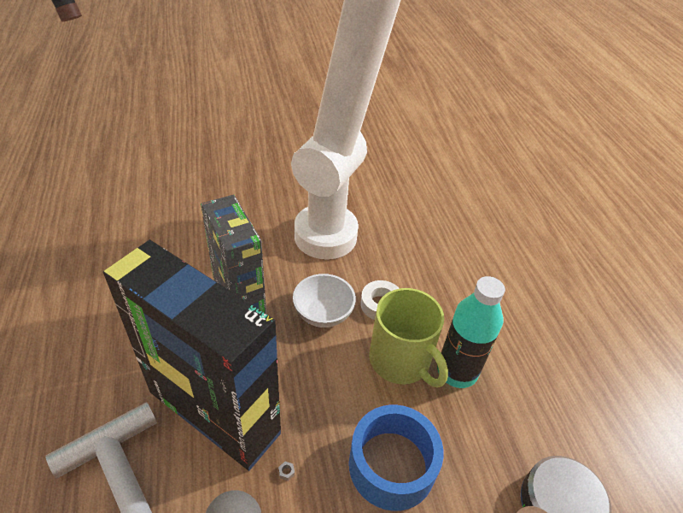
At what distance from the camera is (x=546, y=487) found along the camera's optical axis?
0.56 meters

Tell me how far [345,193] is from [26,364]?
1.520 feet

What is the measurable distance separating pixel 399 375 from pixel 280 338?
6.53 inches

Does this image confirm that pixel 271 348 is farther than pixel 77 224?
No

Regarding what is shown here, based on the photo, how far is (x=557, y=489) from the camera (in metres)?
0.56

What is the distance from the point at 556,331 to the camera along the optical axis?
2.436 ft

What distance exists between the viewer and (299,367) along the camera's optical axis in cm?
67.8

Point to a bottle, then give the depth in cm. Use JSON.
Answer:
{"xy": [473, 333], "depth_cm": 59.1}

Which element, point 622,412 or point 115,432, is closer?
point 115,432

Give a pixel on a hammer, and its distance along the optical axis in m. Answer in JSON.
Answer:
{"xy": [109, 456], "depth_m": 0.561}

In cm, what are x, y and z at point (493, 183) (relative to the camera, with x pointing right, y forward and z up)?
(27.5, 96.8, 13.2)

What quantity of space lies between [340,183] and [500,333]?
11.86 inches

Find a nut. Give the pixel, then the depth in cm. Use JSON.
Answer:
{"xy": [283, 468], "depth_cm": 58.4}

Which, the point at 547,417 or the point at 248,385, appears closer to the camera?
the point at 248,385

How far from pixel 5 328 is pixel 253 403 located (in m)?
0.40

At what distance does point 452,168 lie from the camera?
99.3 centimetres

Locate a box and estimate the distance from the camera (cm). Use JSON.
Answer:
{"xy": [201, 350], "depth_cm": 45.2}

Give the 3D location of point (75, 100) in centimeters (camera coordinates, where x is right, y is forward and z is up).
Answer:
(-53.7, 107.7, 31.5)

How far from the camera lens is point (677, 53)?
4.605ft

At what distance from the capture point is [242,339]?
0.44 metres

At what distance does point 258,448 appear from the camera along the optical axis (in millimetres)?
574
